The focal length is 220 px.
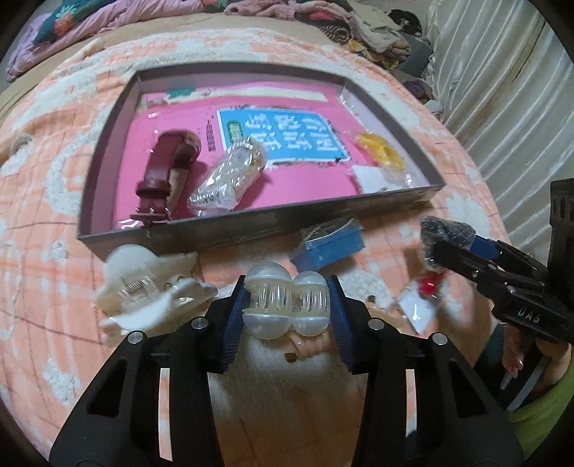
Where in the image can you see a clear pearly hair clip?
(285, 304)

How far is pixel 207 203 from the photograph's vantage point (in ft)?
0.41

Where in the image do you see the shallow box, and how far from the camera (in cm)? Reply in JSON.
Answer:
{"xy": [250, 230], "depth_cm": 12.2}

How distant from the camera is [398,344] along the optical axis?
0.205 feet

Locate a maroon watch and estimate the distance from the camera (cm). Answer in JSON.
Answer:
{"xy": [163, 176], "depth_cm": 9.1}

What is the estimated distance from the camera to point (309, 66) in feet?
1.23

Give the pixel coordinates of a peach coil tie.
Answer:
(309,346)

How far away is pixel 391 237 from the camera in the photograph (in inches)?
7.13

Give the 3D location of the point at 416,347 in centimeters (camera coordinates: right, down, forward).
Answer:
(4.8, 4.4, 6.3)

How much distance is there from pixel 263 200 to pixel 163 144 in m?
0.08

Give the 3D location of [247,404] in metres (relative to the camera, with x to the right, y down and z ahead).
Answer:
(-0.022, 0.099, 0.094)

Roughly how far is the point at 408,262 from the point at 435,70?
6.328 feet

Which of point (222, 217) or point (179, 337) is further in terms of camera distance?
point (222, 217)

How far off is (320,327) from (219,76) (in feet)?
0.94

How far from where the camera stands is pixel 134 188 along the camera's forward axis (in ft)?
0.44

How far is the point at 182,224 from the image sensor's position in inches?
3.72

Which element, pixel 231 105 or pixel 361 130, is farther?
pixel 361 130

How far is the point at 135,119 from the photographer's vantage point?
0.17 metres

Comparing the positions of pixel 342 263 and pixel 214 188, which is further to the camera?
pixel 342 263

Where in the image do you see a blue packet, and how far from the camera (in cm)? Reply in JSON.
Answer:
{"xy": [328, 241], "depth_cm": 12.8}

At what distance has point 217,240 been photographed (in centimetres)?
12.1

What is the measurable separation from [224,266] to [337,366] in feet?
0.32
